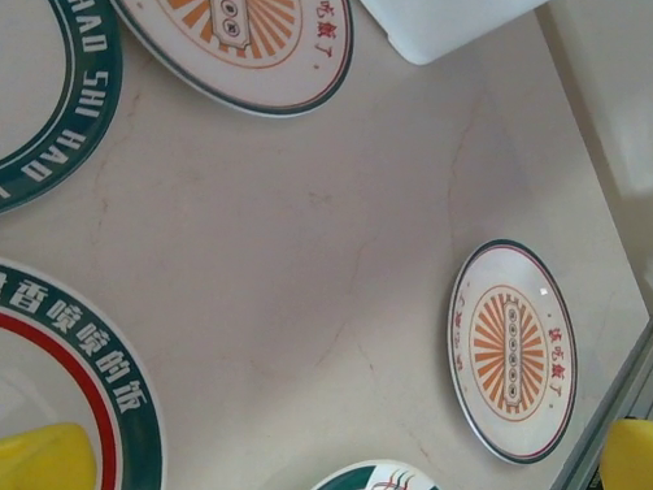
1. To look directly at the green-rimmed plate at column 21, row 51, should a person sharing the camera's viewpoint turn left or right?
Left.
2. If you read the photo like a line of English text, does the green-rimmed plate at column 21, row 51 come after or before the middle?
Before.
